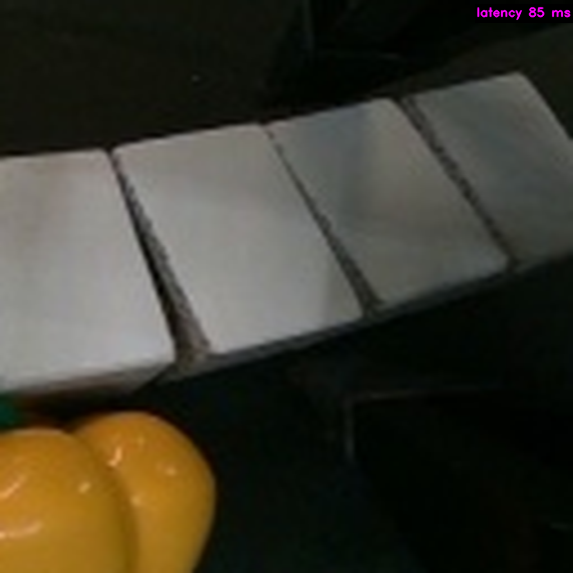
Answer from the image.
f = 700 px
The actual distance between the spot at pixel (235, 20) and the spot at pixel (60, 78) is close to 1.6 inches.
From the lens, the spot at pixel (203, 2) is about 7.2 inches away.
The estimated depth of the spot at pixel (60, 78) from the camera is 6.5 inches.
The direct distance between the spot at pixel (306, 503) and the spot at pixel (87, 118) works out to 3.7 inches.
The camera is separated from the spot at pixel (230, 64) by 7.0 inches.
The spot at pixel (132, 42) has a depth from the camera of 6.8 inches.
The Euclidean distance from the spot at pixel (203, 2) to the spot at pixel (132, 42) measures 0.8 inches.
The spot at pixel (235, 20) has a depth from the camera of 7.2 inches.
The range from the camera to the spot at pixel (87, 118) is 6.5 inches.
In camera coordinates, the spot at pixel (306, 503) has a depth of 6.1 inches.
